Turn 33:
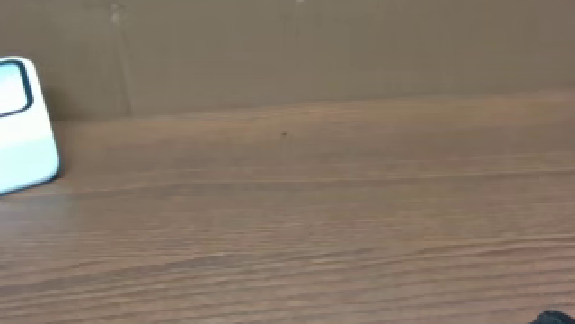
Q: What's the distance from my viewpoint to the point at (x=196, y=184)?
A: 49.6 cm
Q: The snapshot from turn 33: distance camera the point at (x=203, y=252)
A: 41.4 cm
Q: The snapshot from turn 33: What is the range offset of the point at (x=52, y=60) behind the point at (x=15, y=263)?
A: 19.2 cm
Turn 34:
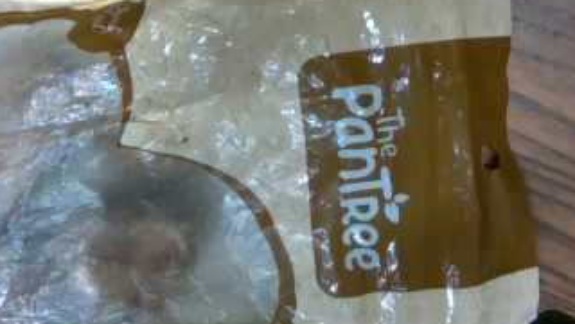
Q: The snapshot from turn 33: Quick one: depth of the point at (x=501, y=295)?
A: 36.1 cm
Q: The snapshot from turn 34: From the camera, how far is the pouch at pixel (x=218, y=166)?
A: 16.3 cm
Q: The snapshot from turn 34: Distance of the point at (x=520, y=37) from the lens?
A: 17.1 cm
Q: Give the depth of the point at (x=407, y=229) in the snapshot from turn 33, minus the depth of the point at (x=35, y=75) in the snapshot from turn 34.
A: 26.8 cm
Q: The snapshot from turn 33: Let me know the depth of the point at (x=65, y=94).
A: 62.8 cm
